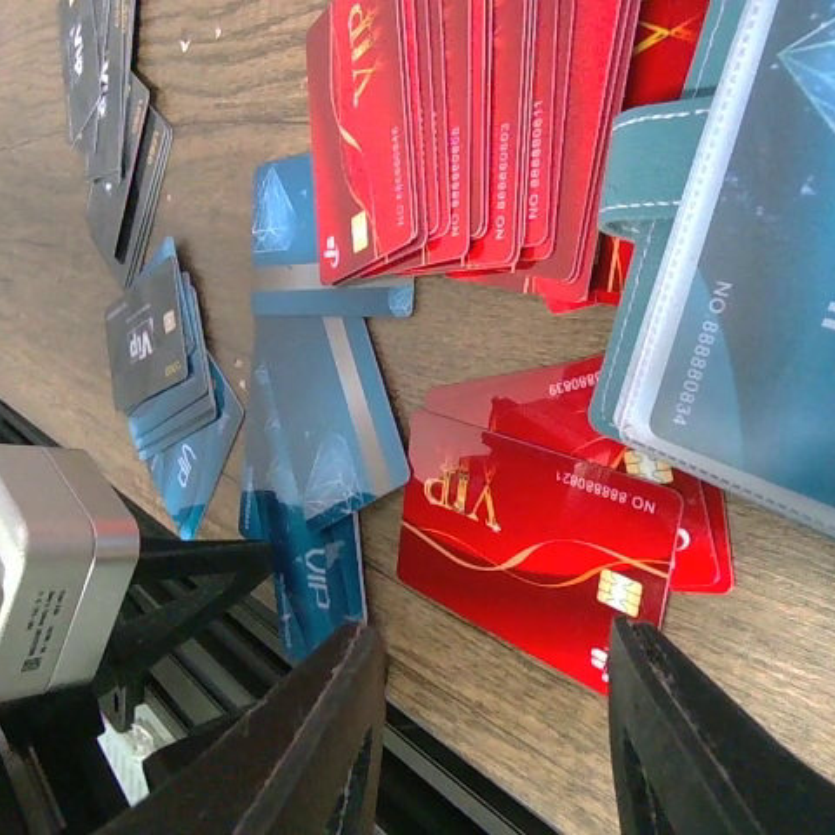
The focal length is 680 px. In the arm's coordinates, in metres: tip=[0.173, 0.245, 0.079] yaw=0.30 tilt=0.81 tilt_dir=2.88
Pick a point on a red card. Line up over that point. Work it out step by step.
Red card: pixel (540, 543)
Spot straight below the gripper: (701, 570)
Gap right in the picture ≈ -0.042 m
Gap up in the picture ≈ -0.001 m
Picture right, in the arm's axes = (cos(yaw), sin(yaw)) = (cos(0.30), sin(0.30)) = (0.955, 0.296)
Picture up, in the arm's axes = (-sin(yaw), cos(yaw)) = (-0.296, 0.955)
Move = gap right × picture right + gap up × picture up = -0.042 × (0.955, 0.296) + (-0.001) × (-0.296, 0.955) = (-0.040, -0.013) m
Goal = tip + move = (0.173, 0.245) + (-0.040, -0.013) = (0.133, 0.232) m
Distance to move = √((-0.040)² + (-0.013)²) = 0.042 m
Lined up already (within 0.02 m)? 0.042 ≥ 0.02, so no
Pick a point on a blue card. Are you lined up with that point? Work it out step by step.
Blue card: pixel (187, 470)
Spot straight below the gripper: (701, 570)
Gap right in the picture ≈ -0.239 m
Gap up in the picture ≈ 0.002 m
Picture right, in the arm's axes = (cos(yaw), sin(yaw)) = (cos(0.30), sin(0.30)) = (0.955, 0.296)
Picture up, in the arm's axes = (-sin(yaw), cos(yaw)) = (-0.296, 0.955)
Move = gap right × picture right + gap up × picture up = -0.239 × (0.955, 0.296) + 0.002 × (-0.296, 0.955) = (-0.229, -0.069) m
Goal = tip + move = (0.173, 0.245) + (-0.229, -0.069) = (-0.056, 0.176) m
Distance to move = √((-0.229)² + (-0.069)²) = 0.239 m
Lined up (within 0.02 m)? 0.239 ≥ 0.02, so no
